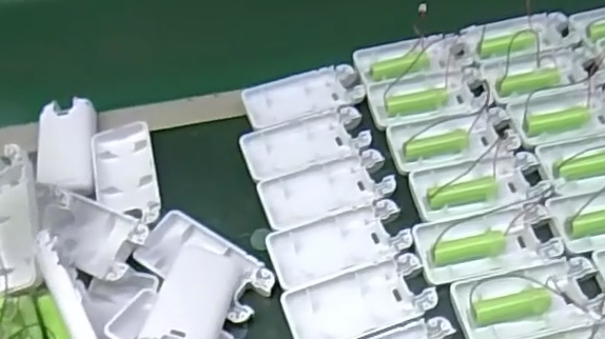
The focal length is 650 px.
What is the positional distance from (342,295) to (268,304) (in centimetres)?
4.9

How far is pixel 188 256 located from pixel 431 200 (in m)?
0.176

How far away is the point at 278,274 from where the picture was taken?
43.0cm

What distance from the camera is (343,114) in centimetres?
51.2

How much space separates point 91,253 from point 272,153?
15.3 cm

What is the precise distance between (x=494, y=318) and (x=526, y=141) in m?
0.147

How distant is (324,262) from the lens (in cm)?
44.8

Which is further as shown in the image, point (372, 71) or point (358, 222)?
point (372, 71)

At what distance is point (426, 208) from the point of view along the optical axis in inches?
18.17

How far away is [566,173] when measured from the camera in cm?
47.2

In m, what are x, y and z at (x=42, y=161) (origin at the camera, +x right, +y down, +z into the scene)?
(-0.198, -0.006, 0.494)

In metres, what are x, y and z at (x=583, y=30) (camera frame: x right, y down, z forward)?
(0.245, -0.122, 0.564)

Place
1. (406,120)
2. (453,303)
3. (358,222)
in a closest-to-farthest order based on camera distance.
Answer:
(453,303) < (358,222) < (406,120)

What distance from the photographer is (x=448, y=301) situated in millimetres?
420

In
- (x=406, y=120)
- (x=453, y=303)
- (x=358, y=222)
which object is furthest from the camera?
(x=406, y=120)

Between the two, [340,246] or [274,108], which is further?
[274,108]

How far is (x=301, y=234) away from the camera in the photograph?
0.452 metres

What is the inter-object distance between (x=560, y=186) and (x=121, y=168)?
325mm

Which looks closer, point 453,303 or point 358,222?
point 453,303

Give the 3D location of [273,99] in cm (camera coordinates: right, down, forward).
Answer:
(-2.4, -5.7, 52.9)

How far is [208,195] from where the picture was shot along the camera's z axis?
484 millimetres

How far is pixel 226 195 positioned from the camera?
48.5 centimetres

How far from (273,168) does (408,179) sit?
0.102m
